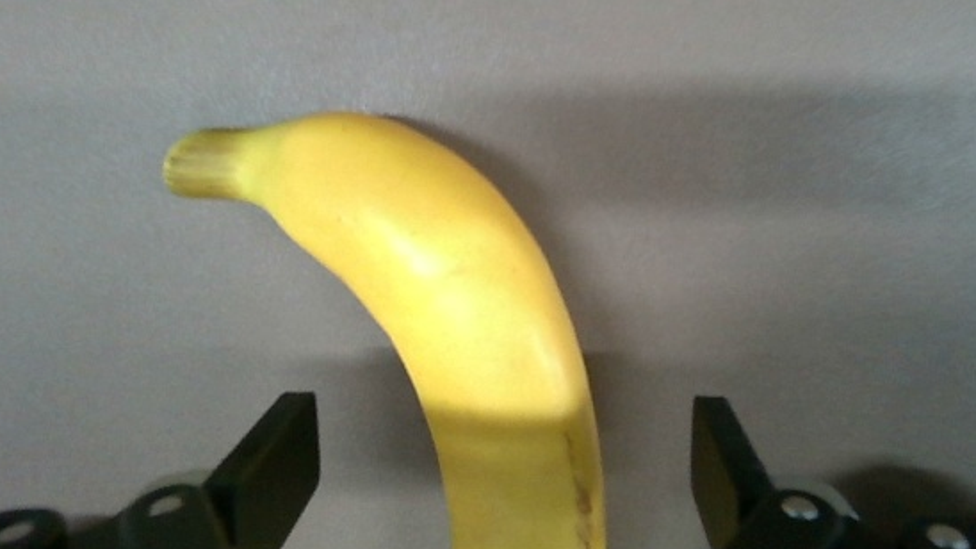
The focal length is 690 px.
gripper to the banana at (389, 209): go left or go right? The banana at (389, 209)? left.
